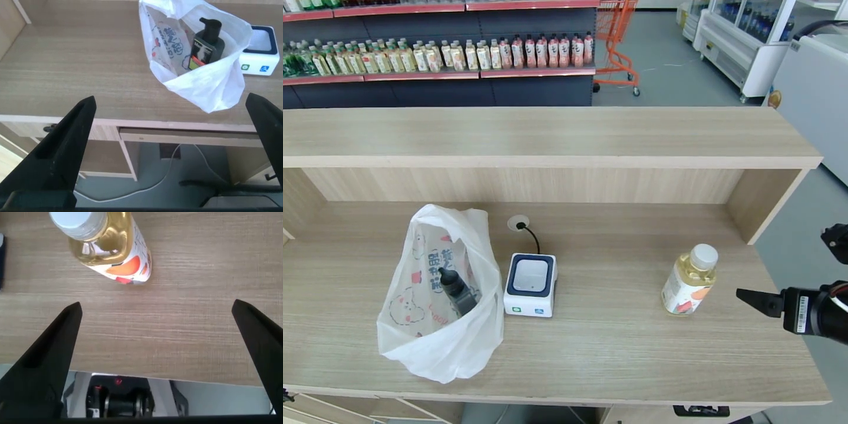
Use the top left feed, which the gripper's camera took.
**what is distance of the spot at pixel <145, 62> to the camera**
0.492 m

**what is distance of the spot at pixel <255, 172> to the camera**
0.730 m

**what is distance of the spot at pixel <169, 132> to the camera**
0.473 m

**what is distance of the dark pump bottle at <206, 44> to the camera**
0.383 m

